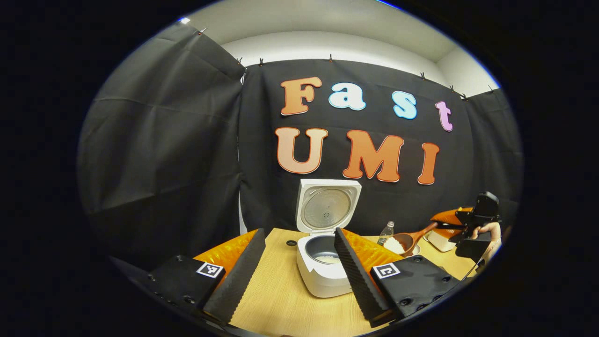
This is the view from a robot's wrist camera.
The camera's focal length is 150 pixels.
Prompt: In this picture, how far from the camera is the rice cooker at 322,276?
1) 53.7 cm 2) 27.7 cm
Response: 2

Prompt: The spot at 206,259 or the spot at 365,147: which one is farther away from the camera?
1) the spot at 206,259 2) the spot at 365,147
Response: 2

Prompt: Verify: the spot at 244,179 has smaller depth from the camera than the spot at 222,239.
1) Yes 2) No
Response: 2

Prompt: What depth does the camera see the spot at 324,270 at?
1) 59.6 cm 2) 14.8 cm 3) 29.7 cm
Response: 3

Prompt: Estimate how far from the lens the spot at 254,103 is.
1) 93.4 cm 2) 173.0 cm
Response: 1

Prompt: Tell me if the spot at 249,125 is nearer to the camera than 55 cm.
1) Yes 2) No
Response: 2

